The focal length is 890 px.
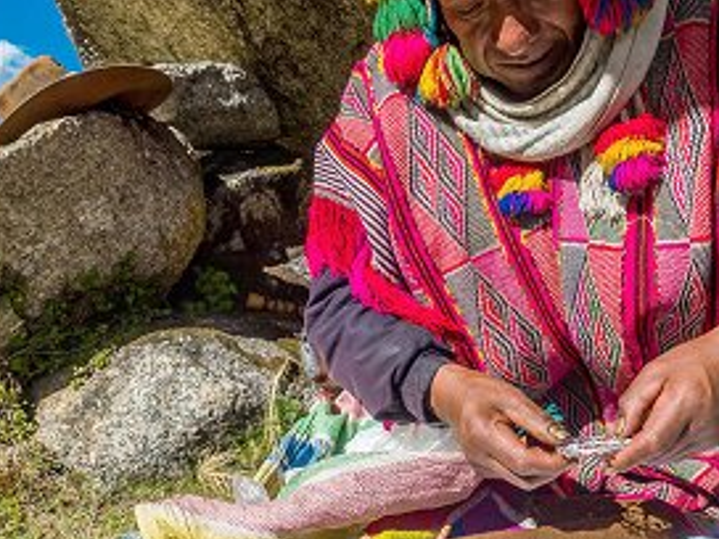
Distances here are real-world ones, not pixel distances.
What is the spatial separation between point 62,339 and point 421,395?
8.44 ft

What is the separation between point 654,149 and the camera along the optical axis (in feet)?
6.27

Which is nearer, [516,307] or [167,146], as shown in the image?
[516,307]

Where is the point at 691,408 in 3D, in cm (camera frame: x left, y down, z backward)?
(-64, 27, -167)

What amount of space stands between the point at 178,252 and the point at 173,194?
28 cm

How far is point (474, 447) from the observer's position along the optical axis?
187 cm

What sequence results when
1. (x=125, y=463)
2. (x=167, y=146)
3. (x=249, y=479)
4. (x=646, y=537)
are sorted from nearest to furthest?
(x=646, y=537) → (x=249, y=479) → (x=125, y=463) → (x=167, y=146)

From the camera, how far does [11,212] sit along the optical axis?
394cm

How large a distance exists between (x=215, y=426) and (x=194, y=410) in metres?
0.11

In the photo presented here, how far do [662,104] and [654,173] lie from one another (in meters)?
0.17

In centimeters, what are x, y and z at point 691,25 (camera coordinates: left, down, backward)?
(-76, -56, -198)

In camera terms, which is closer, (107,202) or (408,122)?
(408,122)

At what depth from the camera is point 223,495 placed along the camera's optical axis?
337 centimetres

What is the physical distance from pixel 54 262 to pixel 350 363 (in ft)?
7.61

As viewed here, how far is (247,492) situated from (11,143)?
1.97 m

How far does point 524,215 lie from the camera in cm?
204

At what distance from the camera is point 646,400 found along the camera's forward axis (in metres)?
1.72

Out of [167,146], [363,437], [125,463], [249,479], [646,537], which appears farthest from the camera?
[167,146]

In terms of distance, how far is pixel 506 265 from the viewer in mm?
2080

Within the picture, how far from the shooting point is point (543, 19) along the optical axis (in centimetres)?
189

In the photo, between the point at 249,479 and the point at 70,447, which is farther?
the point at 70,447

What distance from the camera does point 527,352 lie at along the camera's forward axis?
210cm

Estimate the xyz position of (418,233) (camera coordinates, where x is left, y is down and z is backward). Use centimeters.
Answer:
(-15, -9, -218)
